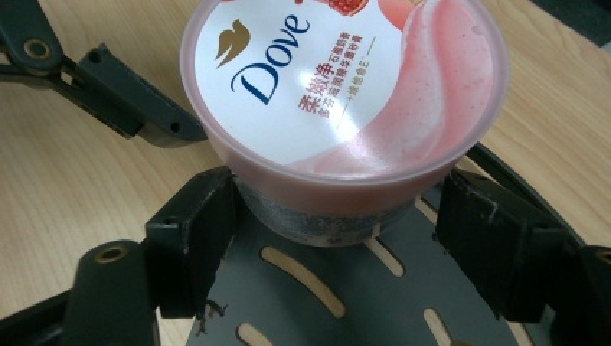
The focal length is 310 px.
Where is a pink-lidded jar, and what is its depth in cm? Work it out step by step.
Position in the image: (346, 90)
Opposite edges: (203, 123), (492, 123)
Size in the image = 492 - 203 = 289 px
Physical size ≈ 6.5 cm
Depth = focal length · physical size / size in the image = 310 · 6.5 / 289 = 7.0 cm
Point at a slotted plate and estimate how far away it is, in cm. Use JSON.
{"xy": [386, 304], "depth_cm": 16.8}
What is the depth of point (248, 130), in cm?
6.9
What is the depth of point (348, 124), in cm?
7.0
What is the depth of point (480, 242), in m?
0.077
